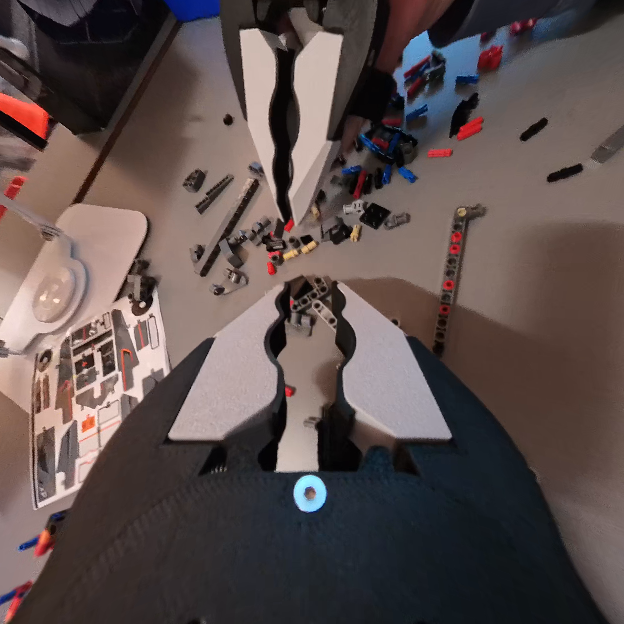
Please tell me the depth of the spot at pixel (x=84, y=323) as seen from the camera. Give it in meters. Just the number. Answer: 0.263
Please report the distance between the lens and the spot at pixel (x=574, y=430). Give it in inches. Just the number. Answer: 5.1
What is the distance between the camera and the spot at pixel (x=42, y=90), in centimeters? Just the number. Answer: 32.3
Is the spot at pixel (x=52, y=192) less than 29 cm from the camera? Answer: no
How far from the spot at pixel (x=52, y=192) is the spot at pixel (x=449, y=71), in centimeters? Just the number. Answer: 50.3
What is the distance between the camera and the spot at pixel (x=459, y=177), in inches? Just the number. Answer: 7.3
